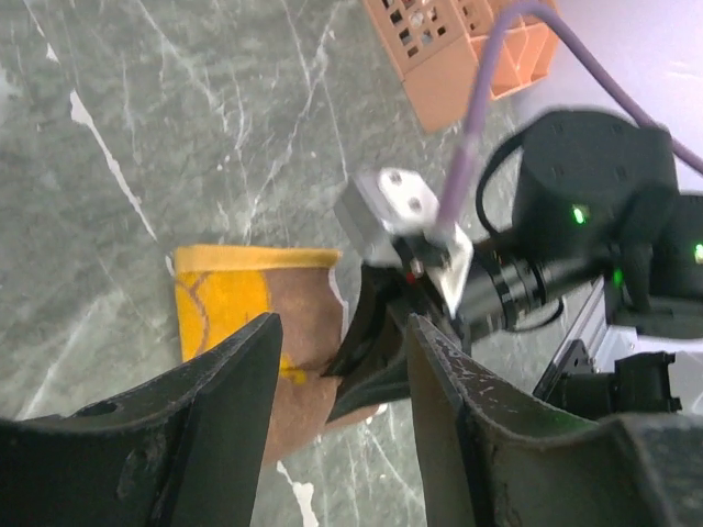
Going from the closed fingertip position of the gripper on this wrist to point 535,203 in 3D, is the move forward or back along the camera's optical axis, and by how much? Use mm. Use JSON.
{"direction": "forward", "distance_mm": 81}

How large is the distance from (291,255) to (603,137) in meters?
0.205

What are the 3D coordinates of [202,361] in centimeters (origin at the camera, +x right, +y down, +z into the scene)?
(-3.2, 2.1, 10.2)

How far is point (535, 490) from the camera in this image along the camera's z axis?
0.047m

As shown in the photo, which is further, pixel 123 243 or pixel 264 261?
pixel 264 261

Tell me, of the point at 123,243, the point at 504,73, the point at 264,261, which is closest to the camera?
the point at 123,243

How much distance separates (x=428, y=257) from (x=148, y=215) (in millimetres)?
188

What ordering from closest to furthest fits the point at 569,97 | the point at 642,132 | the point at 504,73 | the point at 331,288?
the point at 642,132 → the point at 331,288 → the point at 504,73 → the point at 569,97

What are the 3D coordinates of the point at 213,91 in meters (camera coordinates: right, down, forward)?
(-0.103, -0.128, 0.356)

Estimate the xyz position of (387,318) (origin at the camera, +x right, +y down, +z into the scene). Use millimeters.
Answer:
(20, 31, 262)

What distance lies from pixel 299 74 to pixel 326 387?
0.274m

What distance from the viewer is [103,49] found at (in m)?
0.306

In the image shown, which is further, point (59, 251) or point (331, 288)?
point (331, 288)

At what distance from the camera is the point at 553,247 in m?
0.249

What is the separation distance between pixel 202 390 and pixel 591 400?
1.873 feet

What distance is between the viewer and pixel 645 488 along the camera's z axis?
3.0 centimetres

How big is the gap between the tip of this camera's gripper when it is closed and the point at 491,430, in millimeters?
91

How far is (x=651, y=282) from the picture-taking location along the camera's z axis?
0.261 metres

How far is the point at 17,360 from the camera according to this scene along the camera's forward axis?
23.9cm

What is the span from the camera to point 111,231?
11.20 inches

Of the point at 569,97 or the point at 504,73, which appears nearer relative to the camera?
the point at 504,73

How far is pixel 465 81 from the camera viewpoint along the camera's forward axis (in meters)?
0.477

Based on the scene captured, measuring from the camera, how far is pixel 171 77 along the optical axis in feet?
1.098

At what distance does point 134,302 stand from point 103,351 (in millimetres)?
33

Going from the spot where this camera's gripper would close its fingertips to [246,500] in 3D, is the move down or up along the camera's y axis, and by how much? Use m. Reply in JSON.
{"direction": "down", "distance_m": 0.034}

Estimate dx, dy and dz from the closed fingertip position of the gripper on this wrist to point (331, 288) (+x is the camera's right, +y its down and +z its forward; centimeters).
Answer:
(-1.2, 0.1, 21.5)
